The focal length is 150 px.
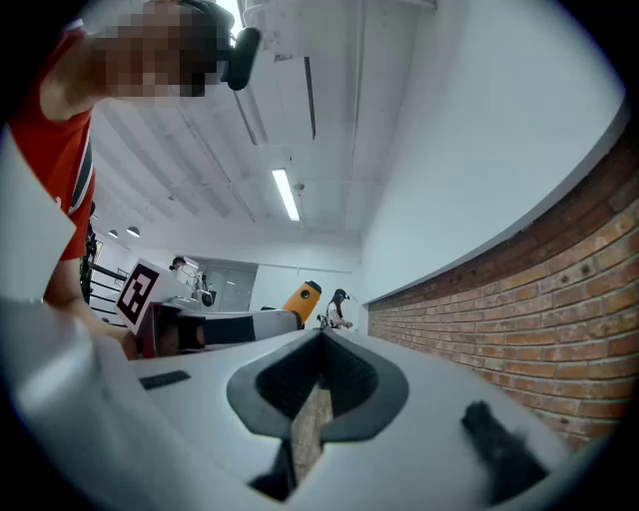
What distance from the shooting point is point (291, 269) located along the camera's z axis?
11.542 feet

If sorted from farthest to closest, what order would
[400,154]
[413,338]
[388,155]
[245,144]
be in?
[245,144]
[388,155]
[400,154]
[413,338]

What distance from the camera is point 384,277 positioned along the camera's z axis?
68.73 inches

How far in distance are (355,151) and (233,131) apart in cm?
186.9

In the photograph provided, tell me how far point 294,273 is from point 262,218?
1.797m

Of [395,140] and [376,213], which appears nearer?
[395,140]

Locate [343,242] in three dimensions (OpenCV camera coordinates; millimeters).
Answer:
(568, -317, 3703)

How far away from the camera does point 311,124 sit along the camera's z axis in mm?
1263

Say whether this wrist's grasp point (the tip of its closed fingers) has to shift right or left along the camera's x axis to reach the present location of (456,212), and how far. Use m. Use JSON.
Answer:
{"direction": "right", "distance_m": 0.717}

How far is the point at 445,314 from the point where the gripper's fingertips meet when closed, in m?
1.125

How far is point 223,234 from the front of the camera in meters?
3.971

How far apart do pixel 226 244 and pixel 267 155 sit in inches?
109.97

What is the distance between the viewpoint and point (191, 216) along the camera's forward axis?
165.67 inches

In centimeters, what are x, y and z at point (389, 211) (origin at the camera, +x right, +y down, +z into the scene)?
(83.6, -53.2, 171.2)

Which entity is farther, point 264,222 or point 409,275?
point 264,222

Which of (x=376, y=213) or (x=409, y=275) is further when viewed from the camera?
(x=376, y=213)

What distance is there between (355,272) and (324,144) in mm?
2622

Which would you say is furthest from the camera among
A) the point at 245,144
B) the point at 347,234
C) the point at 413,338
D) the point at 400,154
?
the point at 347,234

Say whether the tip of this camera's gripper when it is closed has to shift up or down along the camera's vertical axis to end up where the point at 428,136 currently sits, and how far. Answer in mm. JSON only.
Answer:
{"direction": "up", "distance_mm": 908}

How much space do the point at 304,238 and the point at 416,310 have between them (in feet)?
10.040

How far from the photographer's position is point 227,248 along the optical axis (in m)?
3.803

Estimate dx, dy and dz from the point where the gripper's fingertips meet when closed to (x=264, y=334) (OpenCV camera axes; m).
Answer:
(-0.040, 0.013, 0.007)

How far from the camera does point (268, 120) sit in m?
1.246

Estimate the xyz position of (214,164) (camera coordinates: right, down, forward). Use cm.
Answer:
(-198.5, -169.0, 223.2)

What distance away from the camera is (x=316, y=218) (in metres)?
3.485

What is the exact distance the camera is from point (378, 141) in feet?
5.258

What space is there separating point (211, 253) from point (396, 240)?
4.567 m
